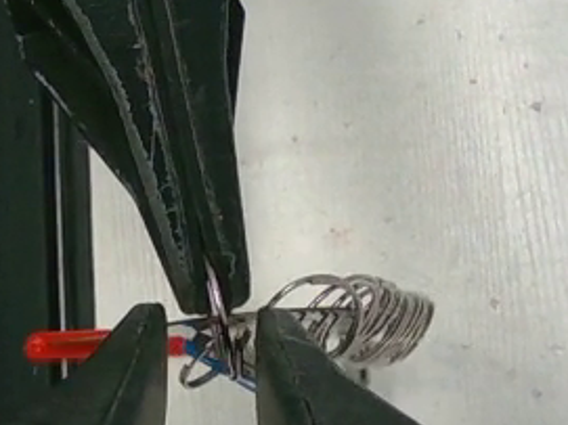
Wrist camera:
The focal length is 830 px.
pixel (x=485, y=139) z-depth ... 39.6 centimetres
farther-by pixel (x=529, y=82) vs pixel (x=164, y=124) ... 26.3 centimetres
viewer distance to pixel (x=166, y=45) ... 13.3 centimetres
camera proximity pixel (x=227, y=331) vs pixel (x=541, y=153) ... pixel (x=227, y=331)
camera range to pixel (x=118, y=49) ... 13.1 centimetres
